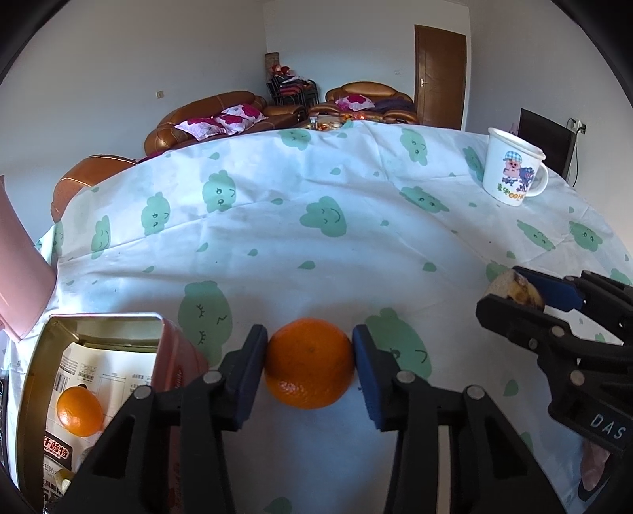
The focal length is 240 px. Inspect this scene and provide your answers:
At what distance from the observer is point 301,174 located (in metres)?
0.289

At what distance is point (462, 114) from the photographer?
288.3 cm

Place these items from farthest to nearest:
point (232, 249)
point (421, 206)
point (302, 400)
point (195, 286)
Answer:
1. point (421, 206)
2. point (232, 249)
3. point (195, 286)
4. point (302, 400)

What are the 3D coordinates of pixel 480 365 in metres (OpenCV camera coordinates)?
(0.110, 0.061, 0.119)

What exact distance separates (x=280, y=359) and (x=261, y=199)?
0.702ft

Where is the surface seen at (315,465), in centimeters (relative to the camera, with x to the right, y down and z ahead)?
(0.3, 9.8, 9.2)

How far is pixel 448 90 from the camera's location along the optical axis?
8.759 feet

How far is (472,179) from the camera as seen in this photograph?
0.305 meters

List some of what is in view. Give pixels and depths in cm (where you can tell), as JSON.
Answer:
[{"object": "open tin", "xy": [99, 318]}, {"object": "orange", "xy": [309, 363], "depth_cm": 10.0}]

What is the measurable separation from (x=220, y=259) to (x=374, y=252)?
0.438 feet

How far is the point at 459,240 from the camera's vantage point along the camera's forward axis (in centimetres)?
19.1

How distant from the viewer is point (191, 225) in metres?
0.248

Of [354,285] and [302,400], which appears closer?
[302,400]

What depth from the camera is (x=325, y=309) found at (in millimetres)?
161

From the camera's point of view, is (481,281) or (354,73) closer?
(481,281)

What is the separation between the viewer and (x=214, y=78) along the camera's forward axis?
7.586 feet

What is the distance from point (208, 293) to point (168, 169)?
21.9 cm

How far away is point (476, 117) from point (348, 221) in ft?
13.899
